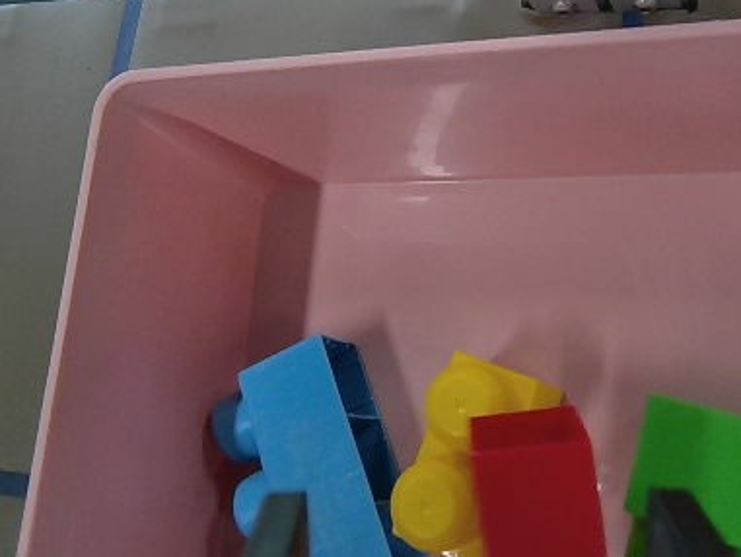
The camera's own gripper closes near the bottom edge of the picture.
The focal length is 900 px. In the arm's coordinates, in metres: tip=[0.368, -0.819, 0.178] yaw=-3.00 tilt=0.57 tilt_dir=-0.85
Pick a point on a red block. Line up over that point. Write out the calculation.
Red block: pixel (535, 487)
Going straight down, the gripper lands at: (564, 537)
Gap right in the picture ≈ -0.005 m
Gap up in the picture ≈ 0.012 m
Picture right, in the arm's axes = (cos(yaw), sin(yaw)) = (cos(-3.00), sin(-3.00)) = (-0.990, -0.141)
Picture up, in the arm's axes = (-sin(yaw), cos(yaw)) = (0.141, -0.990)
Move = gap right × picture right + gap up × picture up = -0.005 × (-0.990, -0.141) + 0.012 × (0.141, -0.990) = (0.007, -0.011) m
Goal = tip + move = (0.368, -0.819) + (0.007, -0.011) = (0.375, -0.830) m
Distance to move = √(0.007² + (-0.011)²) = 0.013 m
Lined up already (within 0.02 m)? 0.013 < 0.02, so yes
